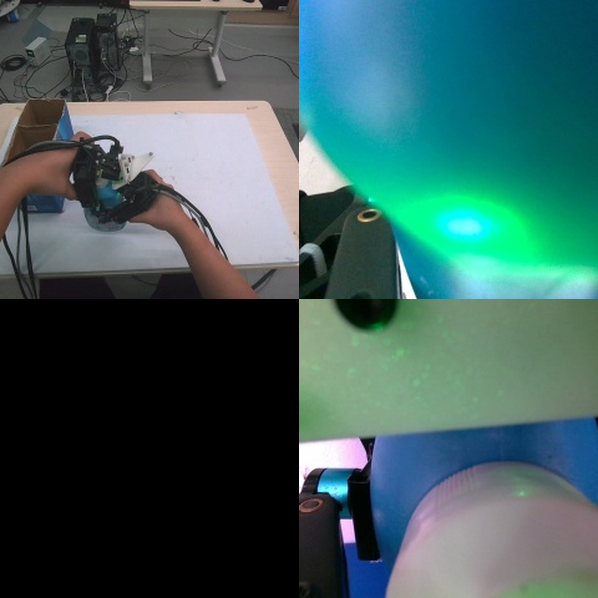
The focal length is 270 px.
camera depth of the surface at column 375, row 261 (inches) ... 2.5
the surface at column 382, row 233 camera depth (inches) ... 2.8
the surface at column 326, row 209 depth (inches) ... 14.0
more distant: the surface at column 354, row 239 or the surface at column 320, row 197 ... surface at column 320, row 197
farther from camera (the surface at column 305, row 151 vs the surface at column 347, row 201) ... surface at column 305, row 151
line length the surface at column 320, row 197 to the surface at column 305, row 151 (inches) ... 43.2
